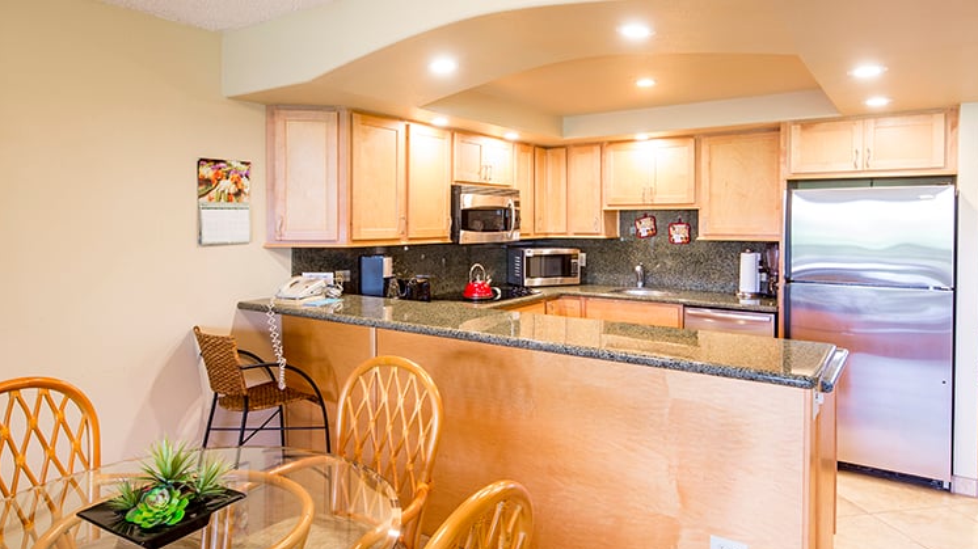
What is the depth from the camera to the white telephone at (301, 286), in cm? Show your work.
Edges: (279, 287), (327, 287)
True size across the view ≈ 25.8 cm
Size in pixels = 327 - 279 = 48 px
Focal length ≈ 680 px
Depth = focal length * true size / size in pixels = 680 * 25.8 / 48 = 365.5 cm
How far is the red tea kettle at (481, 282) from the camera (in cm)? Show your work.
Edges: (479, 262), (479, 301)
True size across the view ≈ 26.1 cm
Size in pixels = 301 - 262 = 39 px
Depth = focal length * true size / size in pixels = 680 * 26.1 / 39 = 455.1 cm
